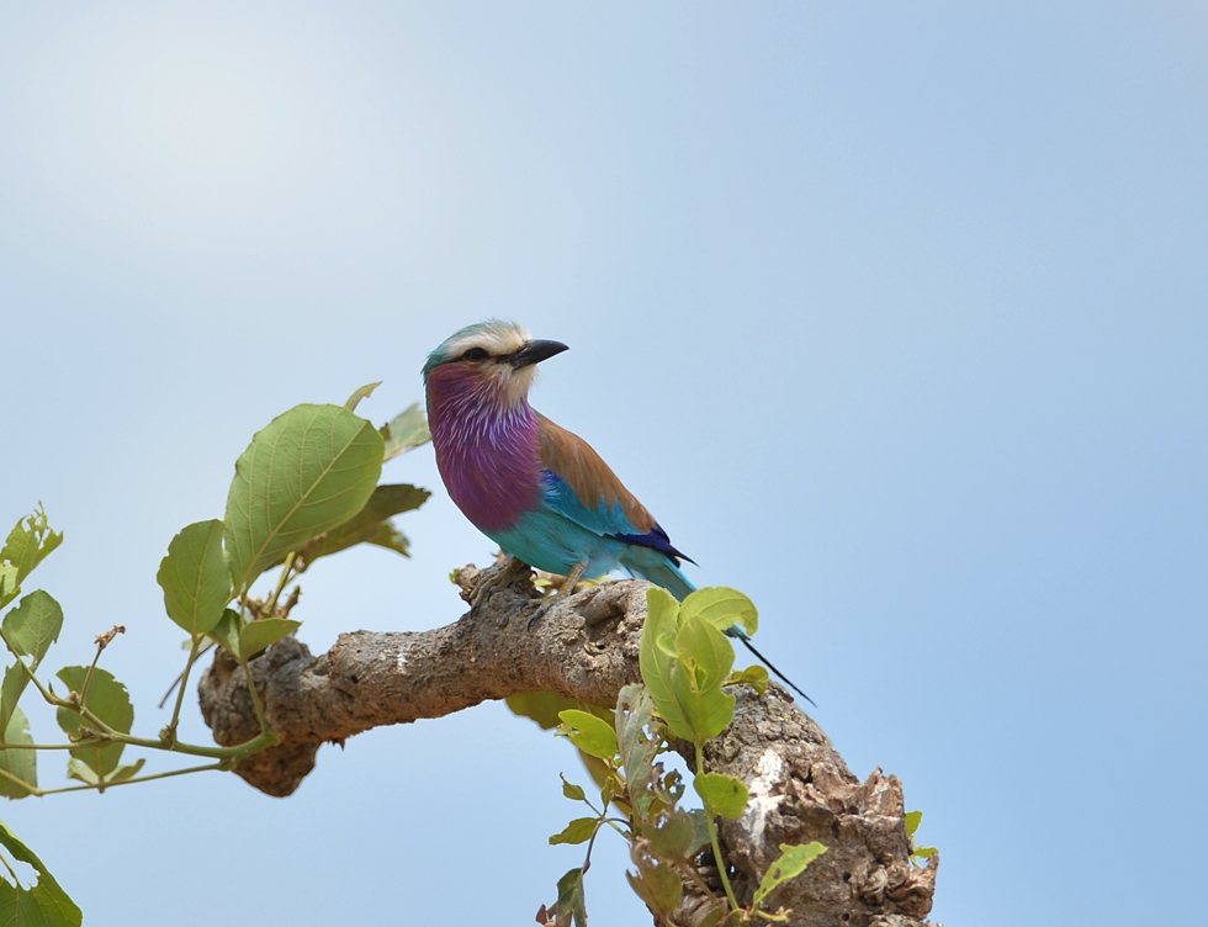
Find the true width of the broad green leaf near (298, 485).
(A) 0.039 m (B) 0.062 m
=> B
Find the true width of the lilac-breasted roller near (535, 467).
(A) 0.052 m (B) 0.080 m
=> B
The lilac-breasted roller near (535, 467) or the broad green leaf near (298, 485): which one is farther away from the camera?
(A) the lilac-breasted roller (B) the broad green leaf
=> A
